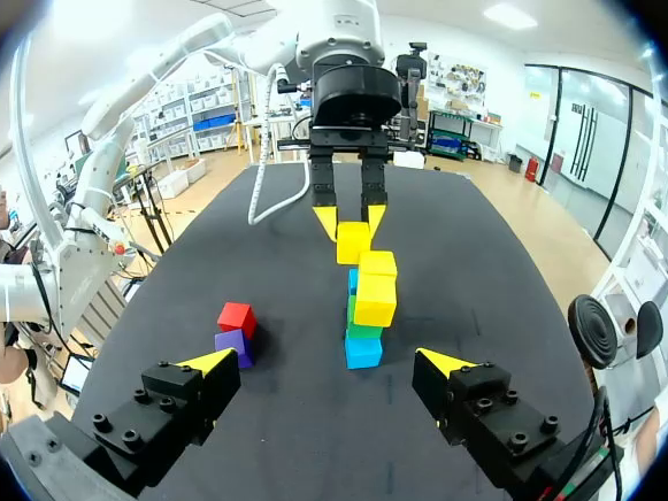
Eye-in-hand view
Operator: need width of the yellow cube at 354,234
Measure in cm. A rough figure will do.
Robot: Approx. 3 cm.
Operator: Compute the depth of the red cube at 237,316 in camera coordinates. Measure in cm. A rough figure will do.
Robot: Approx. 24 cm.
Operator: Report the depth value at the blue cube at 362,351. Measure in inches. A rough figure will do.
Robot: Approx. 8 in.
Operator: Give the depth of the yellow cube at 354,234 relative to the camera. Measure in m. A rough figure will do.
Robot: Approx. 0.23 m.
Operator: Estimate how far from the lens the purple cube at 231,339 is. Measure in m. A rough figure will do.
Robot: Approx. 0.21 m.
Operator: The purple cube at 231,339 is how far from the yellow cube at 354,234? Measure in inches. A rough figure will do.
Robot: Approx. 6 in.
